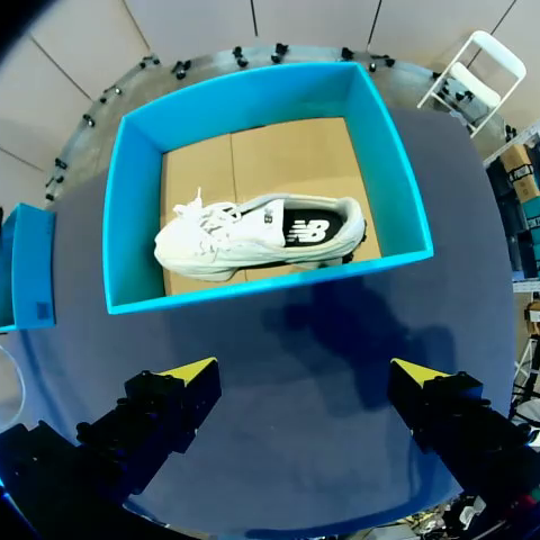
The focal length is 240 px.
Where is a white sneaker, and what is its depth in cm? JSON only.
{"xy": [261, 236], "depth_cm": 24.4}
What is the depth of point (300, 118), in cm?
36.1
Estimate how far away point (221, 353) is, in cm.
34.4
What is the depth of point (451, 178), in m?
0.373
